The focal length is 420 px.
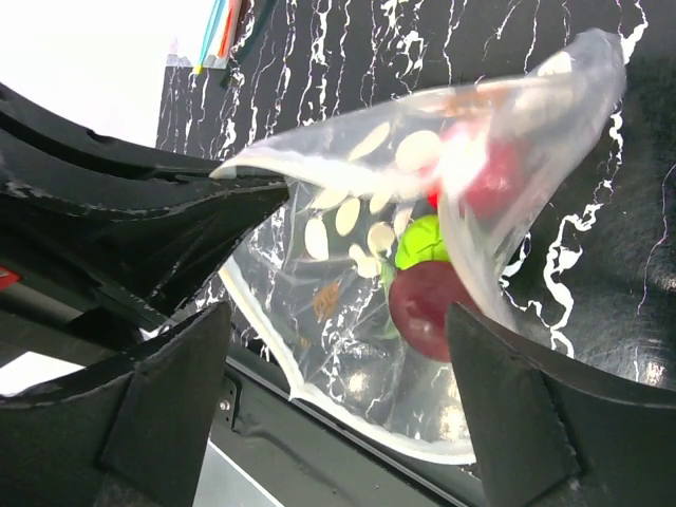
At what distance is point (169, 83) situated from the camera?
73.2 centimetres

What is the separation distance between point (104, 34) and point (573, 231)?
78.7cm

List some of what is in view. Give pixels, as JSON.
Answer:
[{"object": "zipper strip", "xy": [259, 329]}]

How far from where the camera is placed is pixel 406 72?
0.412 m

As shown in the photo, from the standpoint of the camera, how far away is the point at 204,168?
165 millimetres

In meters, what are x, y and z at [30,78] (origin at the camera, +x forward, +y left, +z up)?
(0.640, 0.489, 0.281)

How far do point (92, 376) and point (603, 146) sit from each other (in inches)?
13.47

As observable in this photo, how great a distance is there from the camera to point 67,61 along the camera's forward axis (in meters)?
0.670

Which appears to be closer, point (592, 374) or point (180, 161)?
point (592, 374)

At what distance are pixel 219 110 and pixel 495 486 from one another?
2.085 ft

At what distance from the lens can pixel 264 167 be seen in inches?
7.05

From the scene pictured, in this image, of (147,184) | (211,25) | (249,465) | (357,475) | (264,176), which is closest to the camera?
(147,184)

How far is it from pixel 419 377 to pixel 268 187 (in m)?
0.277

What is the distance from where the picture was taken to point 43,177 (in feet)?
0.340

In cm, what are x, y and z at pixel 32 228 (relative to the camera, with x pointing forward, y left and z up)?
(10.6, 8.0, 0.8)

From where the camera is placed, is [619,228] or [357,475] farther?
[357,475]

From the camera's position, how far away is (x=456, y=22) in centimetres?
37.8

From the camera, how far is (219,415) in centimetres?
59.3
